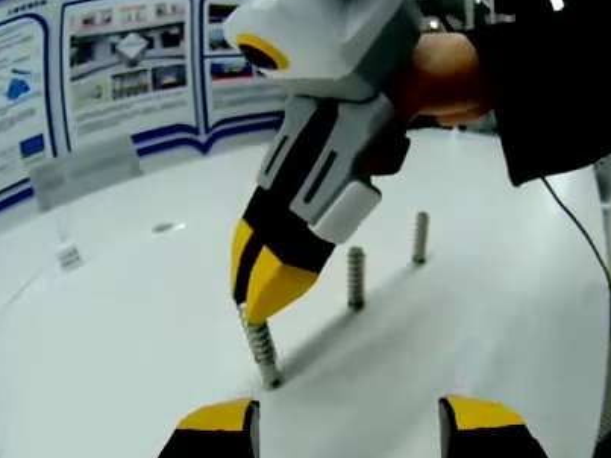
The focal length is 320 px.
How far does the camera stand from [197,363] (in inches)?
9.18

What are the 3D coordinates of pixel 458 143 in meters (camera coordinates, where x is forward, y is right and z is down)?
(1.163, 0.608, -0.357)

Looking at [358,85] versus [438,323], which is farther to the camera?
[438,323]

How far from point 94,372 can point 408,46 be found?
0.33 m

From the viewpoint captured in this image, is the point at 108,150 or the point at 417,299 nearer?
the point at 417,299

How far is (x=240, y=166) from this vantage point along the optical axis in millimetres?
912

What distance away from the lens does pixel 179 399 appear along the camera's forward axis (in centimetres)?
19.9

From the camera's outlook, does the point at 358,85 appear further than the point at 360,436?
No

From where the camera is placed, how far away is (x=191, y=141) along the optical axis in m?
2.22

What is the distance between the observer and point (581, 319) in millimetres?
218

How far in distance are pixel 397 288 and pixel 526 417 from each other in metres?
0.18

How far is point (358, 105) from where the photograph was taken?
0.14 m

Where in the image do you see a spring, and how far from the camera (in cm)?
(255,328), 18.5 cm

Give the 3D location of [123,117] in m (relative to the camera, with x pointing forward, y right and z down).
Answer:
(1.802, -1.220, -0.747)

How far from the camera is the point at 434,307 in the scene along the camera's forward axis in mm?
273

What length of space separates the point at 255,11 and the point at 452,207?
48.1 cm

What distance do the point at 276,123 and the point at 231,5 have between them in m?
1.11

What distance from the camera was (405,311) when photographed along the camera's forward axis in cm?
27.2
